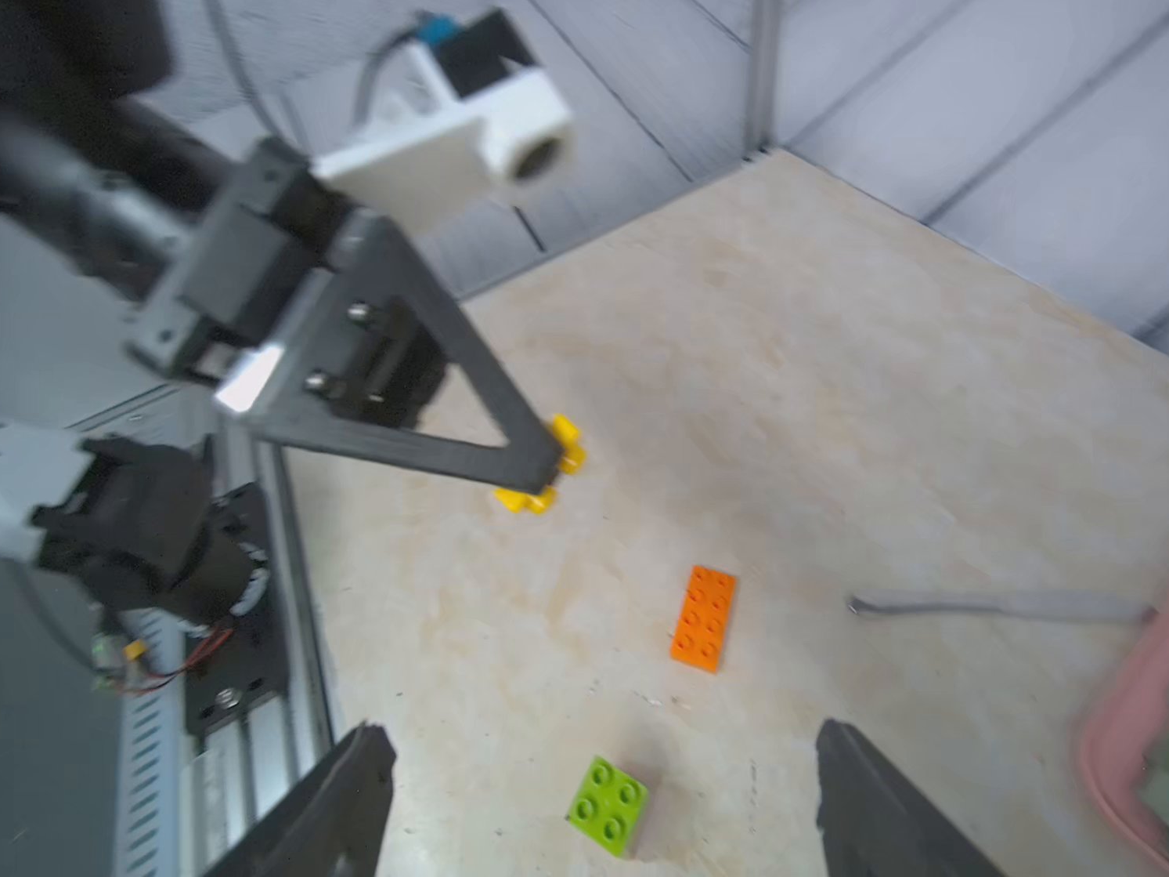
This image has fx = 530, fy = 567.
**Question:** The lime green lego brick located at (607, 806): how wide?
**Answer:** ~0.032 metres

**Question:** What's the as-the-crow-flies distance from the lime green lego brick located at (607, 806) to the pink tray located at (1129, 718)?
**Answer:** ~0.298 metres

